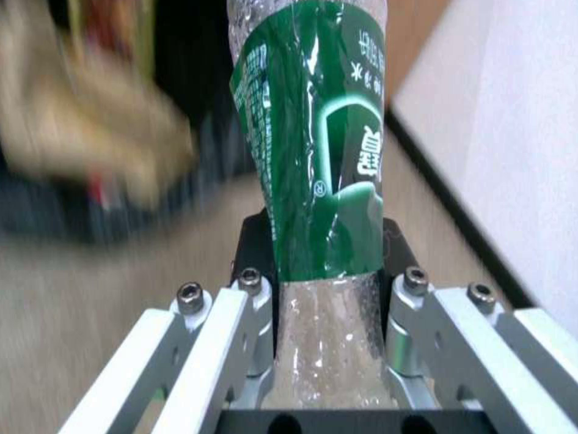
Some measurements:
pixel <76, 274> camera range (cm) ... 38
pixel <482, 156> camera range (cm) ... 70
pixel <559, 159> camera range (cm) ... 57
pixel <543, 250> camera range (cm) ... 65
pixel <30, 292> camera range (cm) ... 35
